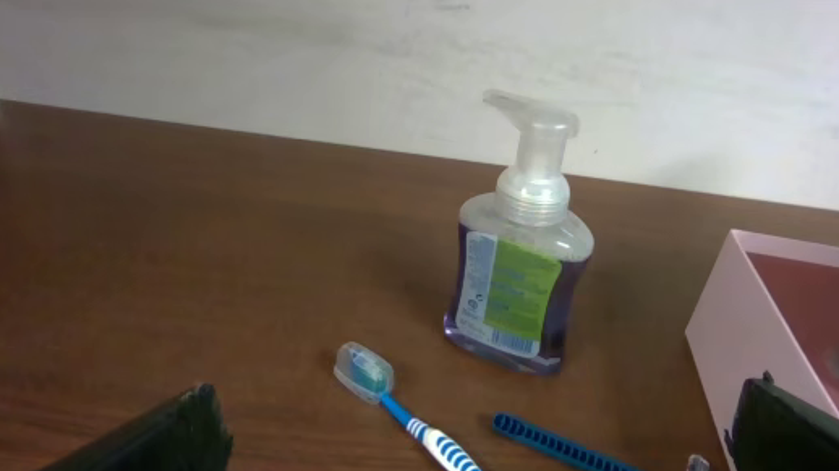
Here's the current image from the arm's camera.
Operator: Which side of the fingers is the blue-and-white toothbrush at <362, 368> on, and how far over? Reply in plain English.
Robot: The arm's lateral step to align the jaws with the blue-and-white toothbrush at <362, 368> is 70 mm to the left.
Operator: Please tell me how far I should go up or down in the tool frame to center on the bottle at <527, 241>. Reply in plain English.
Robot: The up/down move of the end effector in its own frame that lines it up with the bottle at <527, 241> is 65 mm down.
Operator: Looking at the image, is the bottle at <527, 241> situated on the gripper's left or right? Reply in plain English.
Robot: From the hand's current position, the bottle at <527, 241> is to the right.
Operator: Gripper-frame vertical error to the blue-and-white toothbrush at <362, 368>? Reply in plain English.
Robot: In gripper coordinates, the vertical correction needed to align with the blue-and-white toothbrush at <362, 368> is 134 mm down.
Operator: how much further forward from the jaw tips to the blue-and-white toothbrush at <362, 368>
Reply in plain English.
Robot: Counting only the direction the gripper points, the blue-and-white toothbrush at <362, 368> is ahead of the jaw tips by 163 mm.
